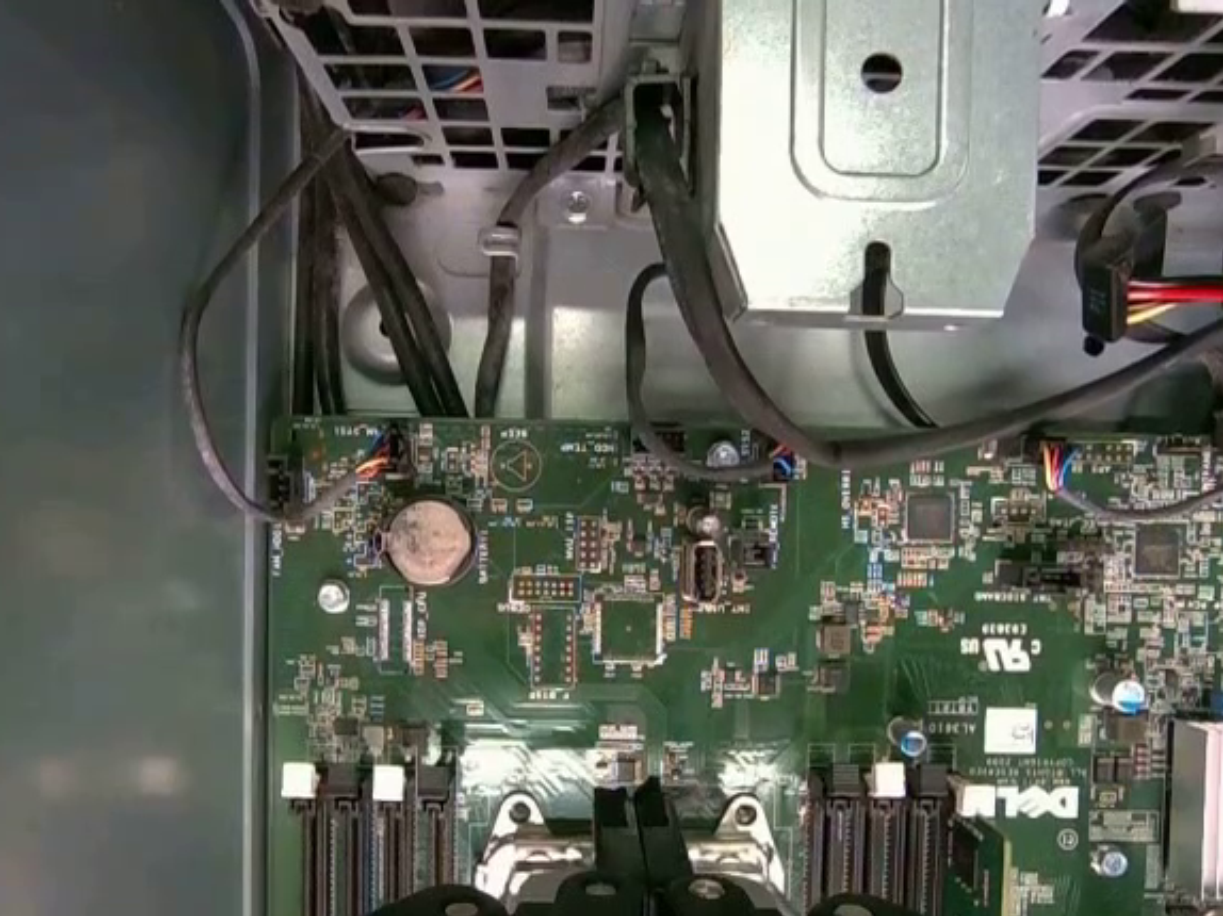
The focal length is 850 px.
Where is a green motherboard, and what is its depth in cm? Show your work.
Location: (531, 612)
Edges: (270, 687), (1171, 732)
Size in pixels = √((1171 − 270)² + (732 − 687)²) = 902 px
Real size ≈ 22.5 cm
Depth = focal length × real size ÷ size in pixels = 850 × 22.5 ÷ 902 = 21.2 cm
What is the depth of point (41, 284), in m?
0.118
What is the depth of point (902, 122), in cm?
12.4
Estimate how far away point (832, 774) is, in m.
0.198
